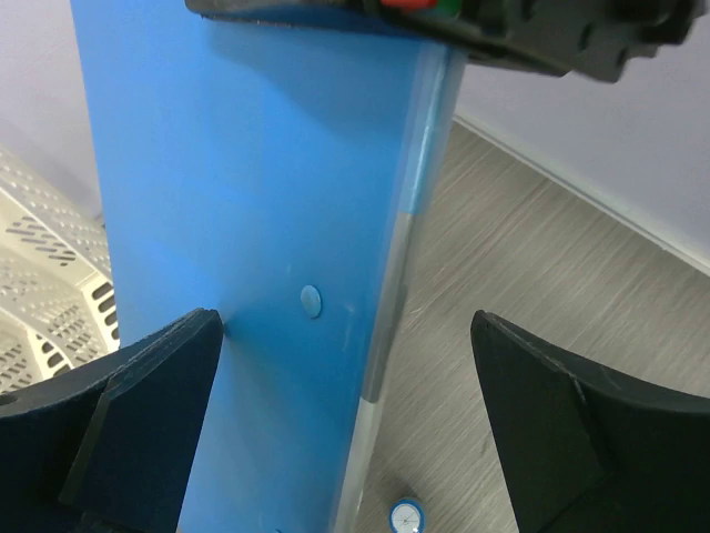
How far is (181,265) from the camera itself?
168mm

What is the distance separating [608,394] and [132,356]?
0.099m

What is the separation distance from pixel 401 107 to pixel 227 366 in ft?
0.366

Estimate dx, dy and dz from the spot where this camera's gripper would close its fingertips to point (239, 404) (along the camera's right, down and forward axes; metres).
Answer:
(-0.038, 0.029, 0.002)

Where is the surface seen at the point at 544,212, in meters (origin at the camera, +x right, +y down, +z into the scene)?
(0.223, -0.066, 0.513)

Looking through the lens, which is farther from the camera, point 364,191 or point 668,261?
point 668,261

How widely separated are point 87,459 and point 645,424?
0.298ft

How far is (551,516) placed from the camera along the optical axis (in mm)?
92

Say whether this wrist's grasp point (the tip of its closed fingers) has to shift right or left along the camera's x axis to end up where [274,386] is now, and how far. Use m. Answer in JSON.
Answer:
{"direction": "left", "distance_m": 0.020}

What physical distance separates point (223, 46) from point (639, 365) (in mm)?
462

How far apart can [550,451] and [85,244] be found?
17.74 inches

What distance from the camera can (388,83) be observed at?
0.076 metres

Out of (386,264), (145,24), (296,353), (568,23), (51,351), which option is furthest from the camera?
(51,351)

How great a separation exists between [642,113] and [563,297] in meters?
0.202

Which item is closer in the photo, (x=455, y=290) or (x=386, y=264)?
(x=386, y=264)

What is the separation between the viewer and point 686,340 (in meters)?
0.423

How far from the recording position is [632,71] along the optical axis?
1.365ft

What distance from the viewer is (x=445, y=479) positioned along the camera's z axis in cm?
40.2

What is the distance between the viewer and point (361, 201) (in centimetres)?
8.6

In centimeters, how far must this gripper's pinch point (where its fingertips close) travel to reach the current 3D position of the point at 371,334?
5.9

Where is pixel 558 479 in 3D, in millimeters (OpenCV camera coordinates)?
(42, 43, 89)

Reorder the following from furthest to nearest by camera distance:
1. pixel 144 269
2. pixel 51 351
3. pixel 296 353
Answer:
pixel 51 351 > pixel 144 269 > pixel 296 353

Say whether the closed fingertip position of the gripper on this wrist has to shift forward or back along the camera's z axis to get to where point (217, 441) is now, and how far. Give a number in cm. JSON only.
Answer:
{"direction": "forward", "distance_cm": 2.6}

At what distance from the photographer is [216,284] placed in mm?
143

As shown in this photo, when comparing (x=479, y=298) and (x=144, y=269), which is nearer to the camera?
(x=144, y=269)

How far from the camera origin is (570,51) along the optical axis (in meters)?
0.061

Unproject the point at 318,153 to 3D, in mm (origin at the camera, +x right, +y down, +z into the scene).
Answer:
(-8, -24, 92)
